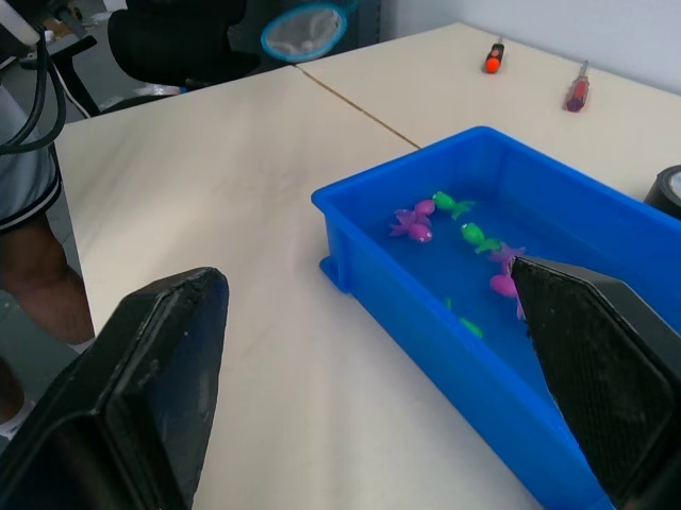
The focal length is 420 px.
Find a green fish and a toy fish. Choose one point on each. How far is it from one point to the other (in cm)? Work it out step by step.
Green fish: pixel (443, 201), depth ≈ 37.5 cm
Toy fish: pixel (415, 223), depth ≈ 35.7 cm
Difference across the image ≈ 3.6 cm
Depth difference = 37.5 - 35.7 = 1.8 cm
Total distance = sqrt(difference across the image^2 + depth difference^2) = sqrt(3.6^2 + 1.8^2) = 4.0 cm
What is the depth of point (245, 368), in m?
0.300
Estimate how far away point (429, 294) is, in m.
0.246
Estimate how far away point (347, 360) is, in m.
0.297
